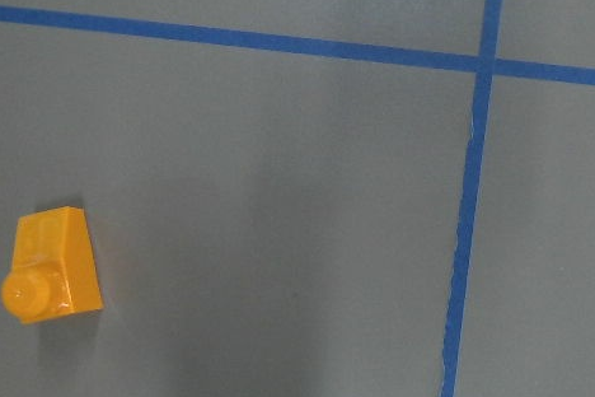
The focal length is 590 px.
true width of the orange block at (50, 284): 49 mm
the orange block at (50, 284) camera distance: 316 mm
